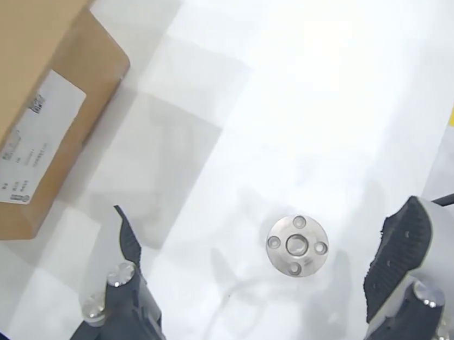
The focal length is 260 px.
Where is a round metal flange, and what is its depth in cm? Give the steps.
Position in the image: (297, 242)
Edges: (265, 245), (328, 245)
Size in the image = 328 - 265 = 63 px
Real size ~ 5.6 cm
Distance from the camera = focal length * real size / size in the image = 260 * 5.6 / 63 = 23.1 cm
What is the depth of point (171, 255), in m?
0.269
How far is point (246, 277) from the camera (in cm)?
25.9
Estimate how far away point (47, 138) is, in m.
0.245
